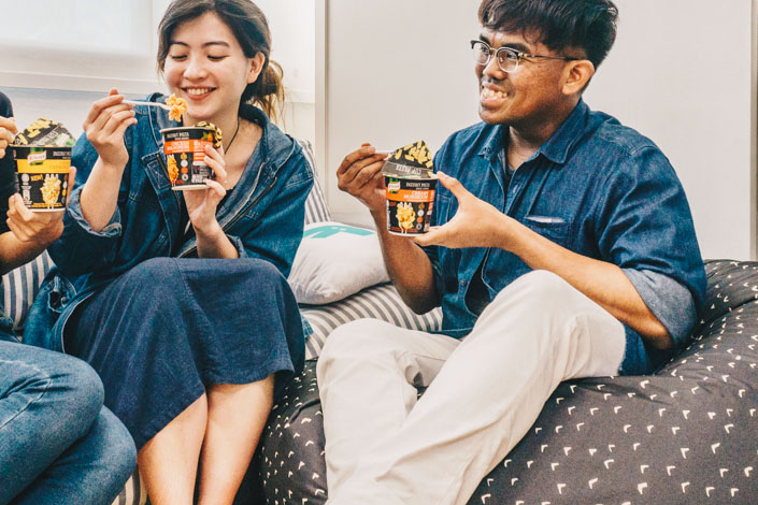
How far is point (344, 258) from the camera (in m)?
2.041
